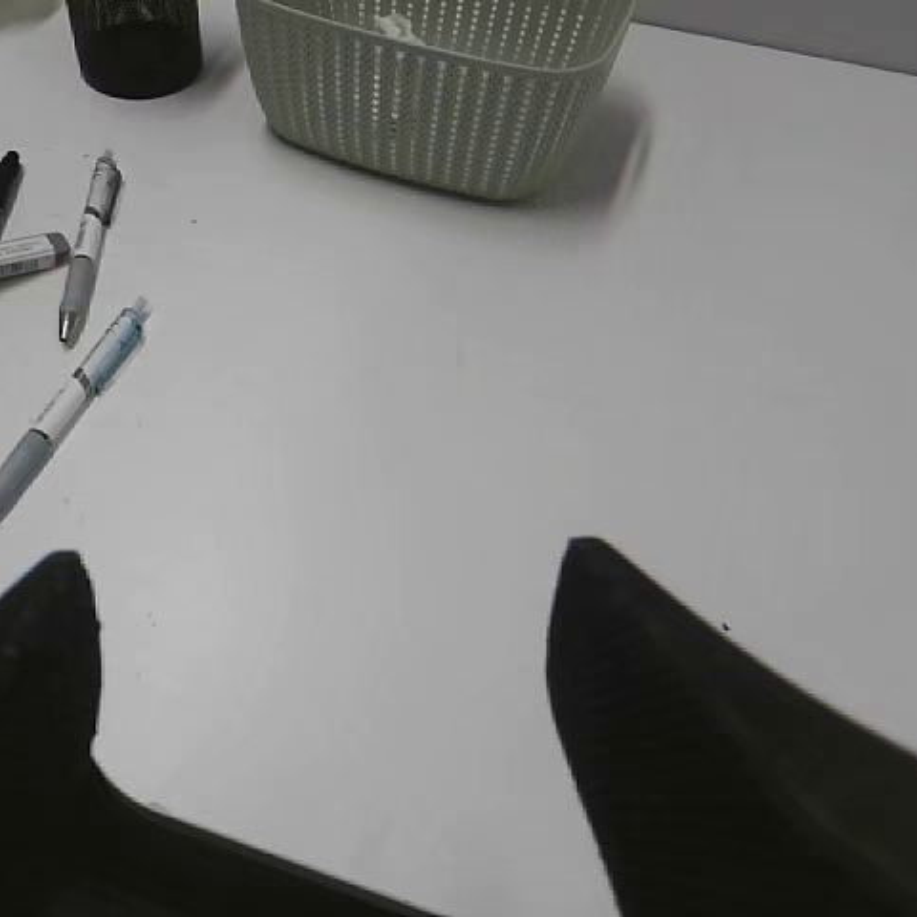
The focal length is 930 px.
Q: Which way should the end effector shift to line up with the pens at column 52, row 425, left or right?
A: left
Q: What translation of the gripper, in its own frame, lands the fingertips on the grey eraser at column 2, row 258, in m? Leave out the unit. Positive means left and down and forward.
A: 0.153, 0.043, 0.355
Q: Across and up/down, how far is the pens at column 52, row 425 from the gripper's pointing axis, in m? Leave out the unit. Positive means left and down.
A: 0.116, 0.097
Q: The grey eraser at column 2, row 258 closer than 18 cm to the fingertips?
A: no
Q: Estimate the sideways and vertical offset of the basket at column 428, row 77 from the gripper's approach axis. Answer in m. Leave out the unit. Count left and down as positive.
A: -0.056, -0.037
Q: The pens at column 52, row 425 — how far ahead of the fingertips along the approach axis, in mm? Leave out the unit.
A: 277
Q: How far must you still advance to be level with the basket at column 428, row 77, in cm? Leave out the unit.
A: 39.0
